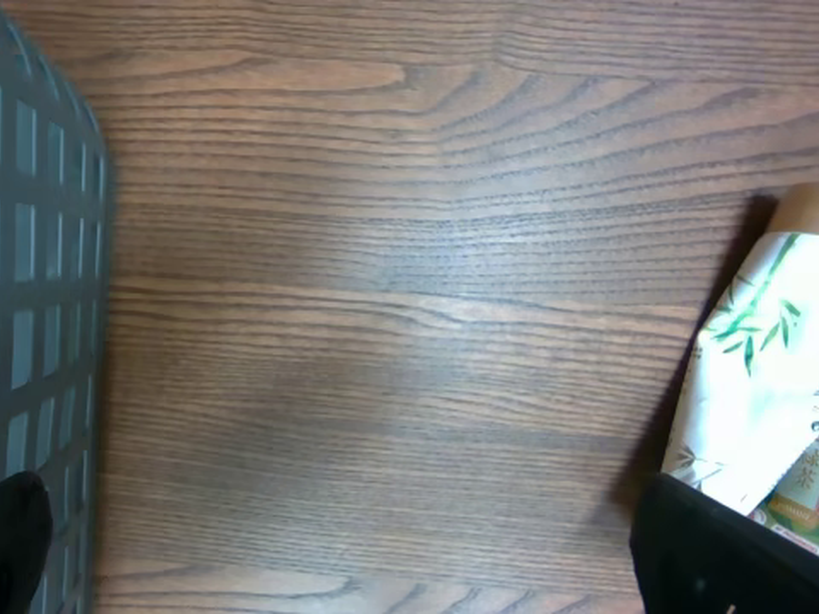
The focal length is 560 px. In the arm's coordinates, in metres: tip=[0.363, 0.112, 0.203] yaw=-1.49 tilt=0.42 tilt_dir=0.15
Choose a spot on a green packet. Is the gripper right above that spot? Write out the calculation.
Green packet: at (818, 505)
Spot straight below the gripper: (340, 357)
Error right in the image ≈ 0.236 m
Error up in the image ≈ -0.065 m
Image right, in the arm's axes = (cos(yaw), sin(yaw)) = (cos(-1.49), sin(-1.49)) = (0.081, -0.997)
Image up, in the arm's axes = (-sin(yaw), cos(yaw)) = (0.997, 0.081)
Move = error right * image right + error up * image up = 0.236 * (0.081, -0.997) + (-0.065) * (0.997, 0.081) = (-0.046, -0.241) m
Target = tip + move = (0.363, 0.112) + (-0.046, -0.241) = (0.317, -0.129) m
Distance to move = sqrt((-0.046)^2 + (-0.241)^2) = 0.245 m
Lined up (within 0.02 m)? 0.245 >= 0.02, so no
